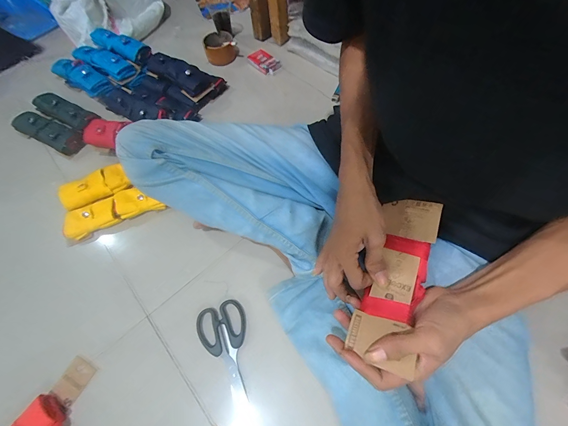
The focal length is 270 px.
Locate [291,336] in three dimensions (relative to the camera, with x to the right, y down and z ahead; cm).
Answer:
(1.0, 18.2, 39.4)

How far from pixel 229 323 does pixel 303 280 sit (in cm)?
13.9

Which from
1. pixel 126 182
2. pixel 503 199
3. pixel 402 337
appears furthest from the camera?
pixel 126 182

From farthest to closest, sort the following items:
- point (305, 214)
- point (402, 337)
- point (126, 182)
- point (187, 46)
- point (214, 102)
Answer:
1. point (187, 46)
2. point (214, 102)
3. point (126, 182)
4. point (305, 214)
5. point (402, 337)

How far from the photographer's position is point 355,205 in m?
0.31

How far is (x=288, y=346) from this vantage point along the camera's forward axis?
423 mm

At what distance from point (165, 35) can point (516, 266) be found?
1.08 m

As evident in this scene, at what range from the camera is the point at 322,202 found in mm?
381

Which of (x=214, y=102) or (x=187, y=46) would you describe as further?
(x=187, y=46)

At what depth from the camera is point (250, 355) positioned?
0.41 m

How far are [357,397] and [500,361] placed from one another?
0.525 feet

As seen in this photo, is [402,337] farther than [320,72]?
No

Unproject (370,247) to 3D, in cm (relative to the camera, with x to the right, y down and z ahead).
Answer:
(10.0, 3.9, 30.9)

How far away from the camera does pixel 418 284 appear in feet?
1.02

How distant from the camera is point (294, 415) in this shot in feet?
1.28

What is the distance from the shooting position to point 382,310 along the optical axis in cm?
30.7

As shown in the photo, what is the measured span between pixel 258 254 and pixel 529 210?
372 mm

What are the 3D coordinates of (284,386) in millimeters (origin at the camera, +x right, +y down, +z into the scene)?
(0, 258, 398)

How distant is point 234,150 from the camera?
1.366ft

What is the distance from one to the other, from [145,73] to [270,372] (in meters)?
0.77

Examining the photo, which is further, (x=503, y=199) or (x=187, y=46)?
(x=187, y=46)

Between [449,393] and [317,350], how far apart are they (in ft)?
0.50

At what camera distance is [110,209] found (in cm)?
51.9
